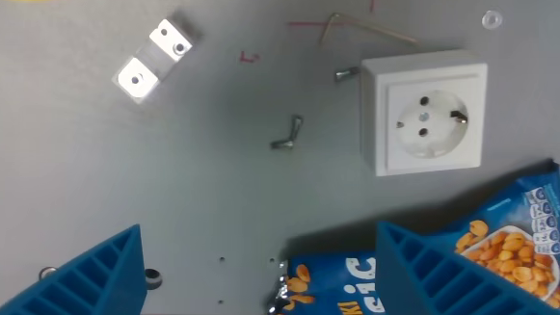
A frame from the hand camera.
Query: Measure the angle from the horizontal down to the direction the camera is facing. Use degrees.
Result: ~71 deg
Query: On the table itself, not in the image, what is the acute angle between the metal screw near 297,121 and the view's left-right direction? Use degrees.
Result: ~53 deg
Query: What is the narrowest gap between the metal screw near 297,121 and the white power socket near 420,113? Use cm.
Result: ~4 cm
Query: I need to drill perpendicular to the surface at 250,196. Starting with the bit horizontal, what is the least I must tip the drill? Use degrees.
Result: ~90 deg
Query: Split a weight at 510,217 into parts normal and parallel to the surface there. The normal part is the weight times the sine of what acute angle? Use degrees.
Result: ~81 deg
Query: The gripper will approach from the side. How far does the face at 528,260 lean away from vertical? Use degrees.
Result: ~78 deg
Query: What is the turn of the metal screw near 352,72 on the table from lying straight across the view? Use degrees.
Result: ~15 deg
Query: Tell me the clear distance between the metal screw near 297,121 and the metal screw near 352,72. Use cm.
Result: ~3 cm
